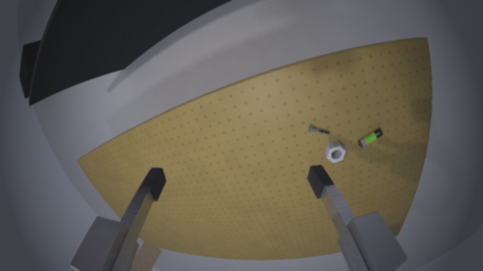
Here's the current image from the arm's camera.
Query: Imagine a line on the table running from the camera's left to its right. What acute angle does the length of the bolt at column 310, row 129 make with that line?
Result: 8°
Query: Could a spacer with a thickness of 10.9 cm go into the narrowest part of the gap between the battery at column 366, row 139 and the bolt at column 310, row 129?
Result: no
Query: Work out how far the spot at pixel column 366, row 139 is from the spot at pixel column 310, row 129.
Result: 11.0 cm
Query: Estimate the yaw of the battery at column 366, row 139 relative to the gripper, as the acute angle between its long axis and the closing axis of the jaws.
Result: 39°
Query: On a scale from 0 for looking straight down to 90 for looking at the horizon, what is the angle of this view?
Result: 30°
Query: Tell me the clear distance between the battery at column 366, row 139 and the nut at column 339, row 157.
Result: 2.8 cm
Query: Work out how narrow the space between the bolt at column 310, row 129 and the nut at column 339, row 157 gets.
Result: 2.2 cm
